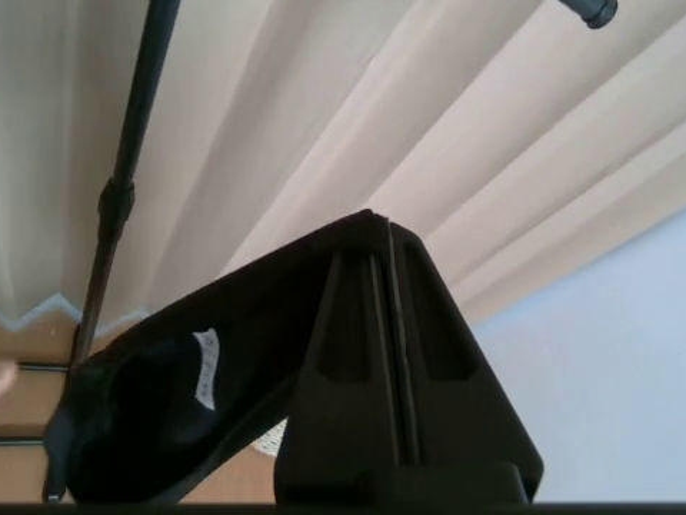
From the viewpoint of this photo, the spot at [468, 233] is 992 millimeters away.
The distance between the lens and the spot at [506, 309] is 1286 millimeters.
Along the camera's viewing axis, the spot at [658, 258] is 968 millimeters out.
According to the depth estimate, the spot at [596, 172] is 840 millimeters from the camera.
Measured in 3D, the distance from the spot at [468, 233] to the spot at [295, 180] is 422 millimeters.
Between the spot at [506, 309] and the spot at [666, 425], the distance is 467 millimeters.
